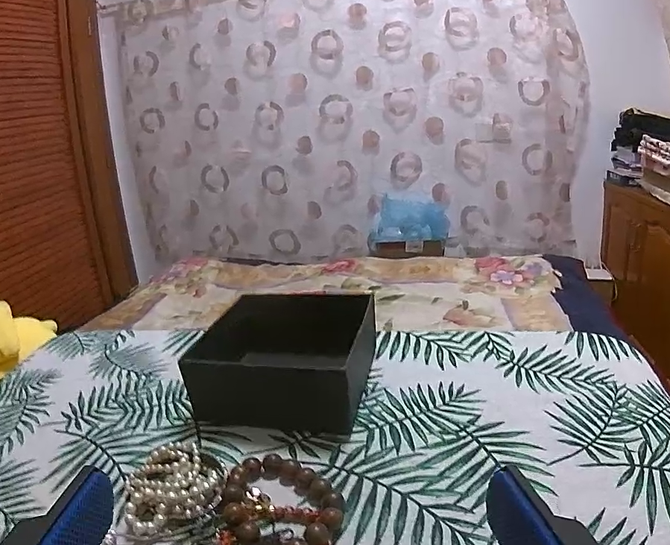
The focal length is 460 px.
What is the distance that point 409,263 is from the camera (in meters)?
1.52

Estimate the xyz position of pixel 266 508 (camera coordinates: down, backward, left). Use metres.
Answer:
(0.138, -0.244, 0.040)

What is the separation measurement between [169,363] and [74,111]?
125.9cm

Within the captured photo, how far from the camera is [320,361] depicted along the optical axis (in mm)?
416

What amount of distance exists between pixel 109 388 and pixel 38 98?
3.855 ft

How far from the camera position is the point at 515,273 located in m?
1.41

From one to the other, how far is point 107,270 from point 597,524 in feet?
5.20

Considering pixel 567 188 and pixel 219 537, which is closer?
pixel 219 537

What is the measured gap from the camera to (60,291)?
1.22 meters

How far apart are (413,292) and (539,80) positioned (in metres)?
1.35

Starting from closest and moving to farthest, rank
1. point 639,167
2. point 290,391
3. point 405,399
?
point 290,391 → point 405,399 → point 639,167

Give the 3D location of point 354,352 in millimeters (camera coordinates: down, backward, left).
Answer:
(56, -323, -14)

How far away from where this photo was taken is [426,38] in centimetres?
194.8

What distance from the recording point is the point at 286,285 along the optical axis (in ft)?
4.91

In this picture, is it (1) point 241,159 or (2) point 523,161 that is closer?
(2) point 523,161

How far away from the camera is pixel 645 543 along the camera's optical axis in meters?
0.18

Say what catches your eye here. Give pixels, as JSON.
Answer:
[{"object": "pearl strand", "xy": [174, 487]}, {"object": "brown wooden bead bracelet", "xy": [285, 498]}, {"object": "open black box", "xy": [279, 364]}]

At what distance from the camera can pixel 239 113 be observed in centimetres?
217.2
